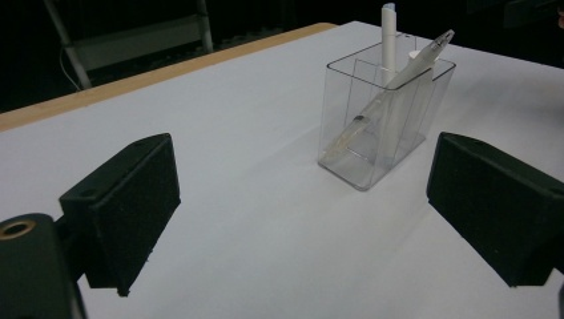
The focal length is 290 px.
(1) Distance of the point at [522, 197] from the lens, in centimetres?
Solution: 6.9 cm.
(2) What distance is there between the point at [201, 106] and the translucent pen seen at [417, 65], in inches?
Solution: 10.7 in.
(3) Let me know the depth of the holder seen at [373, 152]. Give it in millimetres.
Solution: 236 mm.
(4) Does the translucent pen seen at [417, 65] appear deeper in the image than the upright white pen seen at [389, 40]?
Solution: No.
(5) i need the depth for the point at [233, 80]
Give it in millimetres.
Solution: 448 mm.
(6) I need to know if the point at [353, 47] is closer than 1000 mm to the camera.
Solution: Yes.
